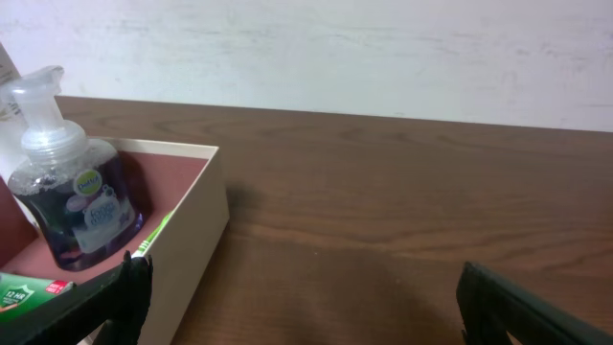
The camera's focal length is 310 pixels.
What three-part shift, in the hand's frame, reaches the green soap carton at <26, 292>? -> 0.209 meters left, then 0.108 meters down, then 0.099 meters forward
